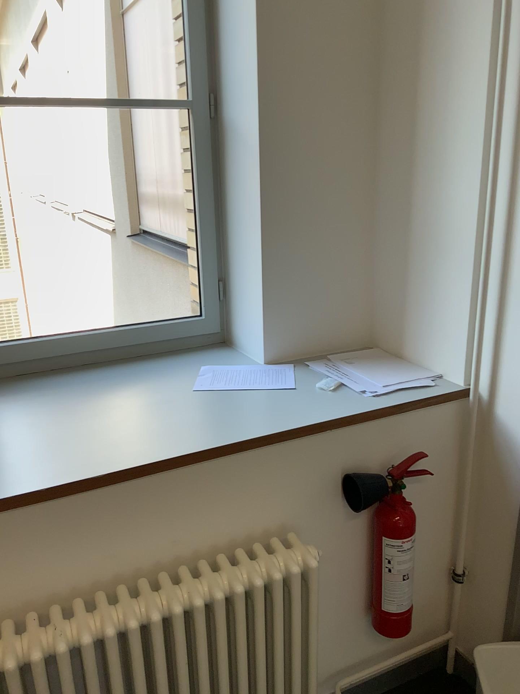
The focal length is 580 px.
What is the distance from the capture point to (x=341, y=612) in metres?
1.65

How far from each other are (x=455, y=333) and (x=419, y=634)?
969 mm

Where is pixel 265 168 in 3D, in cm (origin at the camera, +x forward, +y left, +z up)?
(169, -2, 50)

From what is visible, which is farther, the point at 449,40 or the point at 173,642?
the point at 449,40

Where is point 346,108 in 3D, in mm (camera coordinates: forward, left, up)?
(1753, -267, 702)

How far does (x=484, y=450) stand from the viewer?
1.62m

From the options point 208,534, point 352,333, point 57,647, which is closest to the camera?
point 57,647

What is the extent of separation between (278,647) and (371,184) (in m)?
1.36

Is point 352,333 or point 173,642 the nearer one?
point 173,642

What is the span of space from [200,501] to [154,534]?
125 mm

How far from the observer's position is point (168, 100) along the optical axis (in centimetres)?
184

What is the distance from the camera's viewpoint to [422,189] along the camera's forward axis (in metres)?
1.66

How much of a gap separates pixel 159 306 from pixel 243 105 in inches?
105

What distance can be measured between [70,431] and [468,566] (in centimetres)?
123

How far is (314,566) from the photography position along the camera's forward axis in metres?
1.40

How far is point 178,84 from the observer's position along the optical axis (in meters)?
2.06

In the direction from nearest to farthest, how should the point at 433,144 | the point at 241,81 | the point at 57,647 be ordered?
the point at 57,647 < the point at 433,144 < the point at 241,81

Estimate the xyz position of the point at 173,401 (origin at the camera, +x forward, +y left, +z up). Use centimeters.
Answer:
(157, 23, -17)

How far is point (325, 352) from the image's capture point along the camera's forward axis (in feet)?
6.34

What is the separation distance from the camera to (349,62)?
5.63ft

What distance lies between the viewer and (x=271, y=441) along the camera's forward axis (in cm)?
138

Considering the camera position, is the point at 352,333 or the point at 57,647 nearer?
the point at 57,647

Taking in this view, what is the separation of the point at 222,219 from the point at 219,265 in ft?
0.55
